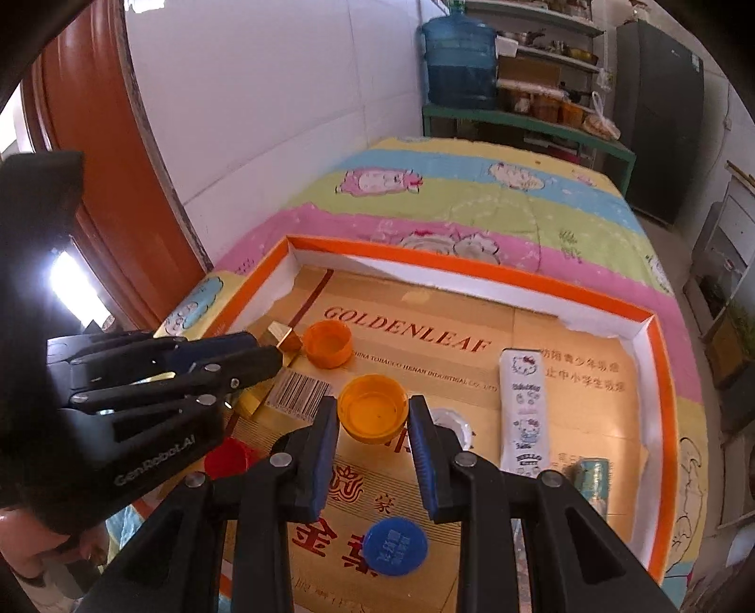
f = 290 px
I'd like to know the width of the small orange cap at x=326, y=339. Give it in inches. Around 1 inch.
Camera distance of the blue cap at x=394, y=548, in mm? Around 99 millimetres.
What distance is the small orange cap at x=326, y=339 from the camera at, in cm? Around 18 centimetres.
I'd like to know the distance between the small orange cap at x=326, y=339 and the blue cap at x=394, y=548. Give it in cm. Around 12 centimetres.
